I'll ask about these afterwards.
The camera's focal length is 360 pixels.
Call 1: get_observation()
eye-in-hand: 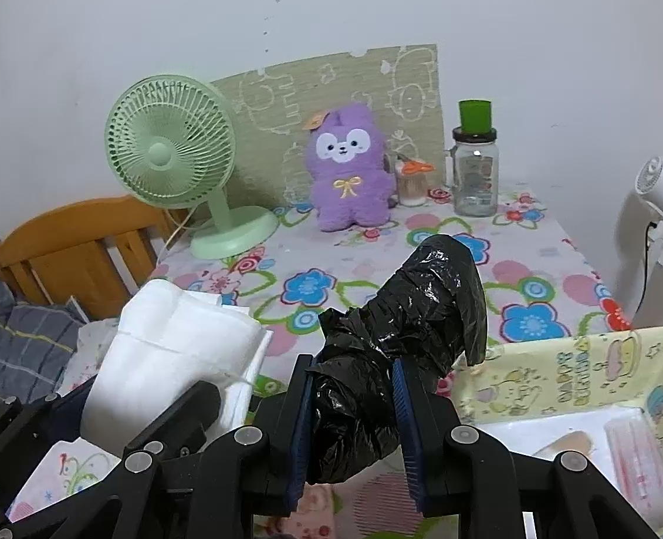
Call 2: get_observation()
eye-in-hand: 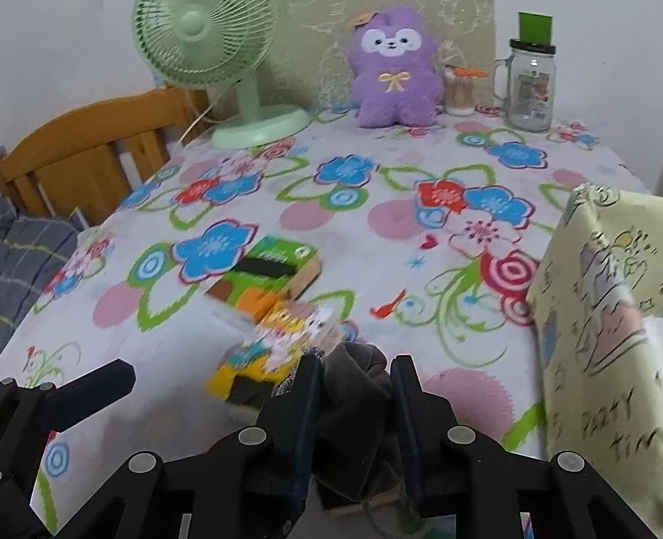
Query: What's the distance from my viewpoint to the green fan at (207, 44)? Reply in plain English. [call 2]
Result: Measured from the camera, the green fan at (207, 44) is 0.389 m away.
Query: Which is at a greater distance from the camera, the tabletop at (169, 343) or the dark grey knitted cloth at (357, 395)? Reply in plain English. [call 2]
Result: Depth comparison of the tabletop at (169, 343) and the dark grey knitted cloth at (357, 395): the farther is the tabletop.
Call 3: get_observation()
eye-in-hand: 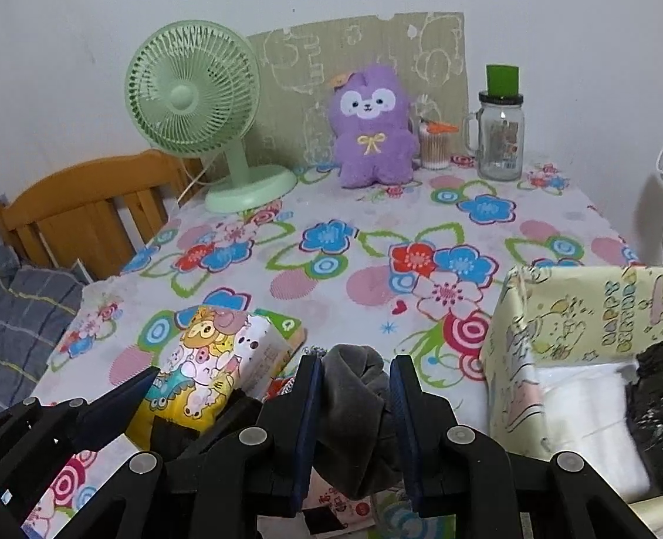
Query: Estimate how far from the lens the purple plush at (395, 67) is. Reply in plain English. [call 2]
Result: The estimated depth of the purple plush at (395, 67) from the camera is 0.467 m.
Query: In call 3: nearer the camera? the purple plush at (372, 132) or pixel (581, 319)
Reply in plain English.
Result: Between the purple plush at (372, 132) and pixel (581, 319), the one that comes first in depth is pixel (581, 319).
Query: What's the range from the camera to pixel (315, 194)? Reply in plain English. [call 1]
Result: Pixel (315, 194) is at a depth of 0.597 m.
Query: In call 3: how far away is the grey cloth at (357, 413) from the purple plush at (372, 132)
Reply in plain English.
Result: Measured in 3D, the distance from the purple plush at (372, 132) to the grey cloth at (357, 413) is 0.503 m.
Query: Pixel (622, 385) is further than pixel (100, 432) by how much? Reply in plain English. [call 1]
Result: The difference in camera distance, pixel (622, 385) minus pixel (100, 432), is 0.087 m.
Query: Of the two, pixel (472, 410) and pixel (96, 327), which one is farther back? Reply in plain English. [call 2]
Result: Between pixel (472, 410) and pixel (96, 327), the object deeper in the scene is pixel (96, 327).
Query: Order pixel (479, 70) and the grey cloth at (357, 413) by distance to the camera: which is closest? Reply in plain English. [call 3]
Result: For pixel (479, 70) versus the grey cloth at (357, 413), closer to the camera is the grey cloth at (357, 413).
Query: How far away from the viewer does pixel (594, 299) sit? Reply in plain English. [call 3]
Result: The camera depth at pixel (594, 299) is 0.186 m.
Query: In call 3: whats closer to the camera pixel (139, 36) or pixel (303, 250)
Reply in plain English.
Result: Of pixel (139, 36) and pixel (303, 250), the shallower in depth is pixel (303, 250).
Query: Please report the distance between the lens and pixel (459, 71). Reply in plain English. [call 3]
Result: The distance from the camera to pixel (459, 71) is 0.561 m.
